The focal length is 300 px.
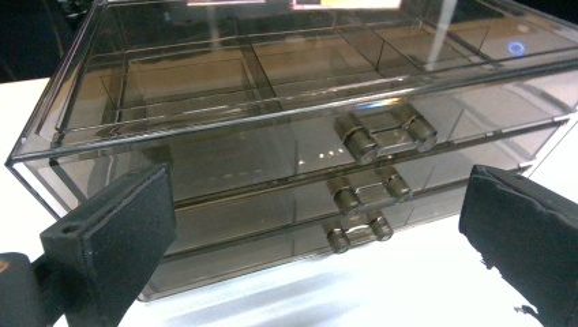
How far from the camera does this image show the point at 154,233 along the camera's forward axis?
3.05 inches

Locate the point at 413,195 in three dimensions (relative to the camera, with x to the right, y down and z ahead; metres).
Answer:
(0.066, 0.017, 0.156)

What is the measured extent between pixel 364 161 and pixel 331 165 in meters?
0.016

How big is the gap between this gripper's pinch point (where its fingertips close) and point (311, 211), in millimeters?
30

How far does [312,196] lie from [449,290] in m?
0.096

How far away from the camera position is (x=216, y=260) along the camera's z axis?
0.471 ft

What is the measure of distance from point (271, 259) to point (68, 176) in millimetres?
103

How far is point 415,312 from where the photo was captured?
5.92 inches

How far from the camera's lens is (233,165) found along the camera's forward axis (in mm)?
106

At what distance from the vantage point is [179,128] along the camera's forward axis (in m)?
0.089

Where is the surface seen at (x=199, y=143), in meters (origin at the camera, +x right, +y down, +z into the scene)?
(-0.028, -0.006, 0.093)

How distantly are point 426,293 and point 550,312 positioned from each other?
0.101 meters

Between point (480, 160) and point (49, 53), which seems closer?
point (480, 160)

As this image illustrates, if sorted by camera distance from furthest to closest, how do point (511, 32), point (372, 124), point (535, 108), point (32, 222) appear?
point (32, 222)
point (511, 32)
point (535, 108)
point (372, 124)

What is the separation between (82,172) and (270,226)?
0.255 ft

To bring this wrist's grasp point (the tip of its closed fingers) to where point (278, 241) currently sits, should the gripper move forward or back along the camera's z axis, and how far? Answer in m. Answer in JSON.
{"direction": "forward", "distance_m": 0.035}

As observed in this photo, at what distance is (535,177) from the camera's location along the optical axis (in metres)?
0.215

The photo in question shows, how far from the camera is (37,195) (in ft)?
0.288

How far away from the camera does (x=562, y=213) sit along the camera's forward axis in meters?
0.062

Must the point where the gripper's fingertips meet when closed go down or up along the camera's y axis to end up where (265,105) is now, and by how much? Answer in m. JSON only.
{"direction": "up", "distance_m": 0.027}

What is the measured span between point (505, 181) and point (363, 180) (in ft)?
0.205

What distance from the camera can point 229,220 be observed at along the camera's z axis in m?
0.126

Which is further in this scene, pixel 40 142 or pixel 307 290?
pixel 307 290

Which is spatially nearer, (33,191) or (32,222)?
(33,191)

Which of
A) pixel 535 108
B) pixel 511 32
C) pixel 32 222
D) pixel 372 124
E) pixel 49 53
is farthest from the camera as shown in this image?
pixel 49 53

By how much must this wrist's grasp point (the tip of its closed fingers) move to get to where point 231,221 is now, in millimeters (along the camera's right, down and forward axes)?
(-34, 17, 13)

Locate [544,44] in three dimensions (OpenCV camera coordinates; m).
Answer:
(0.126, -0.059, 0.145)
